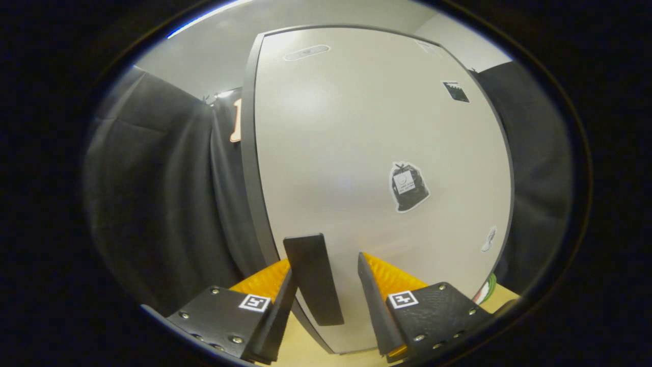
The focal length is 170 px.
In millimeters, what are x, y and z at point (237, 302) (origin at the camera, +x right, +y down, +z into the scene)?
(-47, 65, 56)

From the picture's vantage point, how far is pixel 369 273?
101 millimetres

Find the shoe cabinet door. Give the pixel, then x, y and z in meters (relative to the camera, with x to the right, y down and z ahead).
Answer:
(356, 153), at (0.023, -0.037, 0.143)

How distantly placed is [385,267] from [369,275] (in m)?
0.018

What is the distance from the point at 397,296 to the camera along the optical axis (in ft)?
0.209

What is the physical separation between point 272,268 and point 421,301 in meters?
0.105

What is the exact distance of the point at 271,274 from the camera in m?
0.100

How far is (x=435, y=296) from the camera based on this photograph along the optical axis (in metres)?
0.055

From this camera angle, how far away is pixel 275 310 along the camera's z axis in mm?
60

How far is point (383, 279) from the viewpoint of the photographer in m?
0.094

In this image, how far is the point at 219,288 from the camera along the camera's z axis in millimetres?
63

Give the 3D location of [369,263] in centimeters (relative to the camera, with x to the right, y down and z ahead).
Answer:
(3.1, 6.7, 11.8)

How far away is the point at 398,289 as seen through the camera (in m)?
0.078

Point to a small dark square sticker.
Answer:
(456, 91)

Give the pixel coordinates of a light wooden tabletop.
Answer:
(305, 351)

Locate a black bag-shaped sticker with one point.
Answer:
(408, 186)

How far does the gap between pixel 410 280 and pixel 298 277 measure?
8.4 cm
